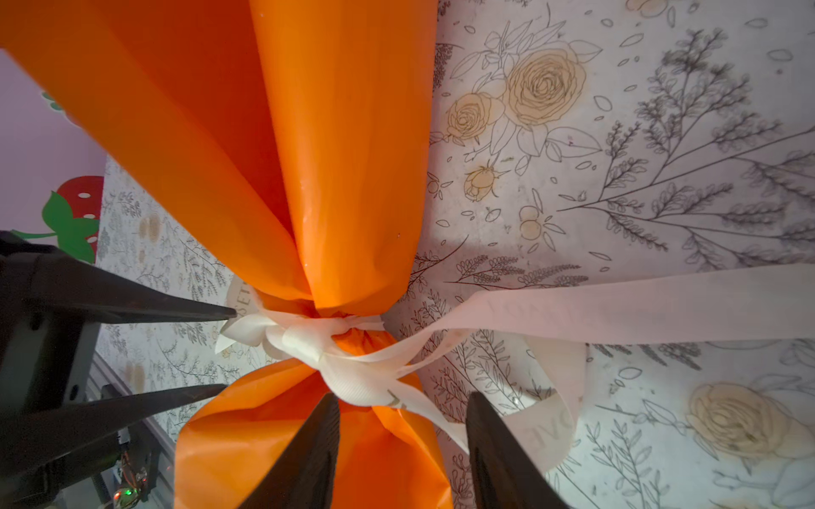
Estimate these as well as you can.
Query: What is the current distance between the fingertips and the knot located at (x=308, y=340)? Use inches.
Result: 2.2 inches
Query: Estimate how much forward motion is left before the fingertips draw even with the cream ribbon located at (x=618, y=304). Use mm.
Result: 42 millimeters
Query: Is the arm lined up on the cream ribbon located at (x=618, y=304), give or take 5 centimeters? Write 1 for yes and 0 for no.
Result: 0
